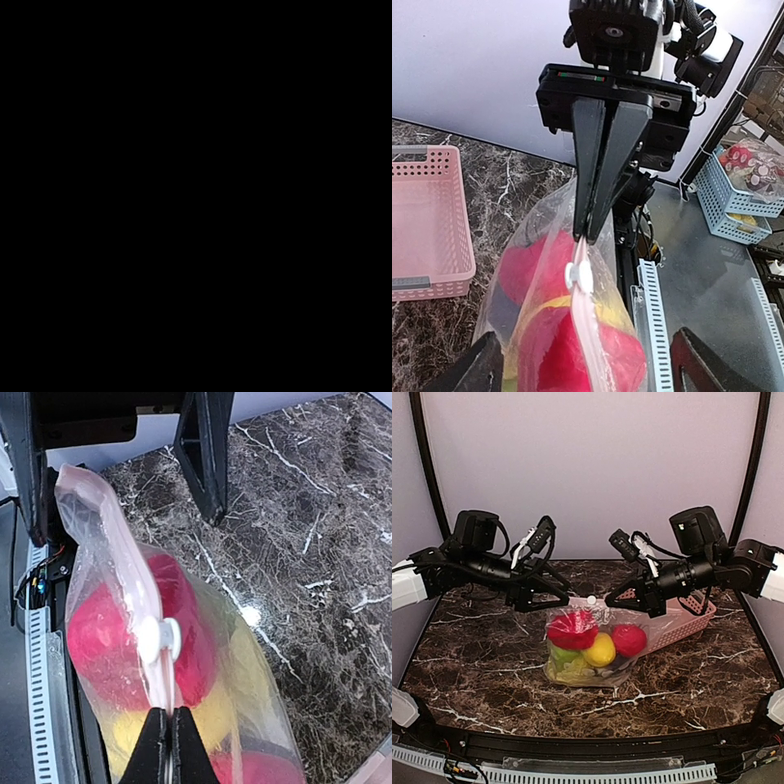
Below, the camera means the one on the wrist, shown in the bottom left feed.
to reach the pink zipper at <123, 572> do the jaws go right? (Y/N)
N.

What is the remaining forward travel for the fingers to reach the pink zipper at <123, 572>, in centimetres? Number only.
4.6

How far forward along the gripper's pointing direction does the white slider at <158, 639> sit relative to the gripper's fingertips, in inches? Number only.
0.7

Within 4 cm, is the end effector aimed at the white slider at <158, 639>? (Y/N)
Y.

